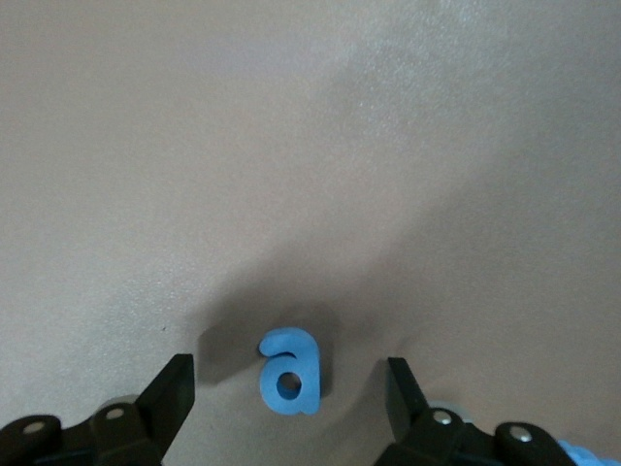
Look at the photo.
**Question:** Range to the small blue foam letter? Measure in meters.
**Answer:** 0.146

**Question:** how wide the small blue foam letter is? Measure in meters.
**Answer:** 0.023

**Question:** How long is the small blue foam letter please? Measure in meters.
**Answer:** 0.034

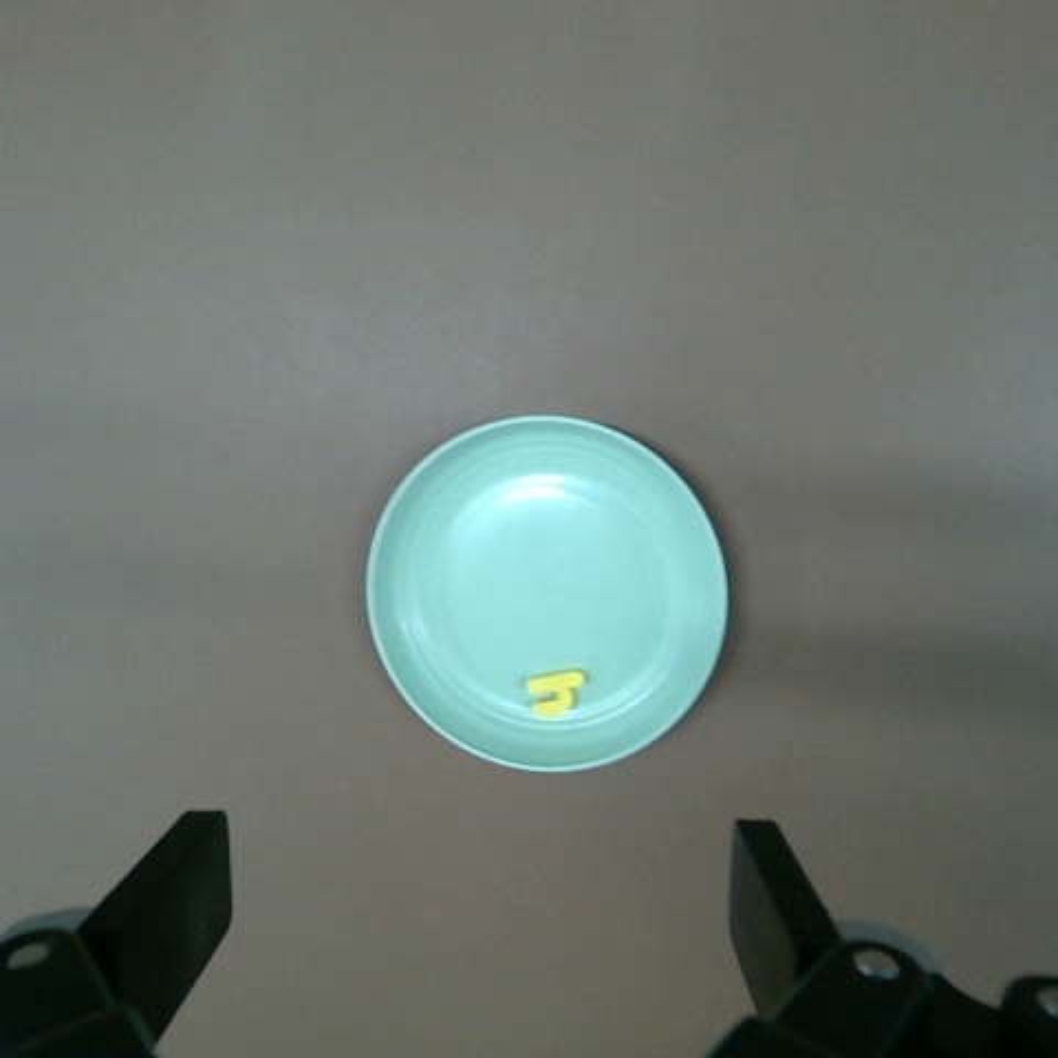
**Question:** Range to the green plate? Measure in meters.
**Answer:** 0.491

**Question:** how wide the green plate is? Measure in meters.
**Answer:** 0.201

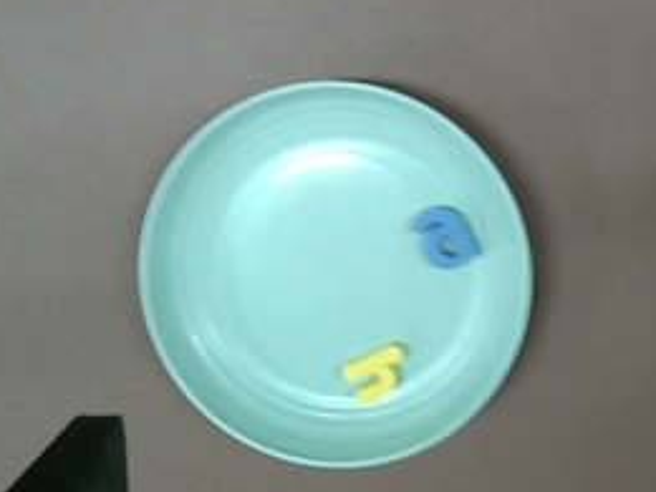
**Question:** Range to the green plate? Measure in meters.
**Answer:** 0.518

